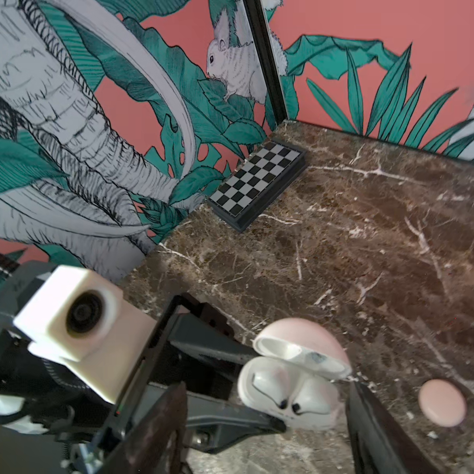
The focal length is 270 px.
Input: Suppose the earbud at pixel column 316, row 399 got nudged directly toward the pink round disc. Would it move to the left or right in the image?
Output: right
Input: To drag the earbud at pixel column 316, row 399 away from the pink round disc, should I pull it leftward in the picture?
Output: yes
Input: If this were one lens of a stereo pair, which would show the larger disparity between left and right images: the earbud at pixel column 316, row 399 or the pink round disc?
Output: the earbud
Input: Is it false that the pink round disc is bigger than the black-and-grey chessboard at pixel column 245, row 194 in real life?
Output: yes
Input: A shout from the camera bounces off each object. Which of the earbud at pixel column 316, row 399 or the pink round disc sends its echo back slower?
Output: the pink round disc
